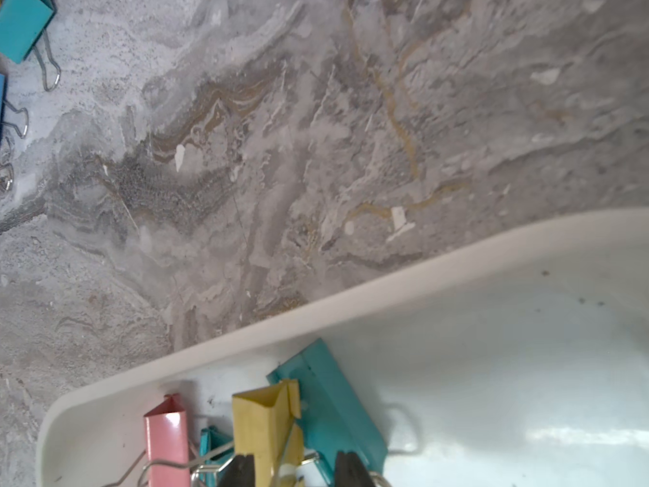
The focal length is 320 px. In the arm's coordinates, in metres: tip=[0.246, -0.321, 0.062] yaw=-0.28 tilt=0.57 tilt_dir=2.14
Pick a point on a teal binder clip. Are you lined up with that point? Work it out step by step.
Teal binder clip: at (27, 9)
Where the gripper would land: (326, 419)
Error right in the image ≈ -0.198 m
Error up in the image ≈ 0.193 m
Image right, in the arm's axes = (cos(yaw), sin(yaw)) = (cos(-0.28), sin(-0.28)) = (0.961, -0.276)
Image up, in the arm's axes = (-sin(yaw), cos(yaw)) = (0.276, 0.961)
Move = error right × image right + error up × image up = -0.198 × (0.961, -0.276) + 0.193 × (0.276, 0.961) = (-0.137, 0.240) m
Goal = tip + move = (0.246, -0.321) + (-0.137, 0.240) = (0.109, -0.081) m
Length of the move = √((-0.137)² + 0.240²) = 0.276 m
Lined up (within 0.02 m)? 0.276 ≥ 0.02, so no
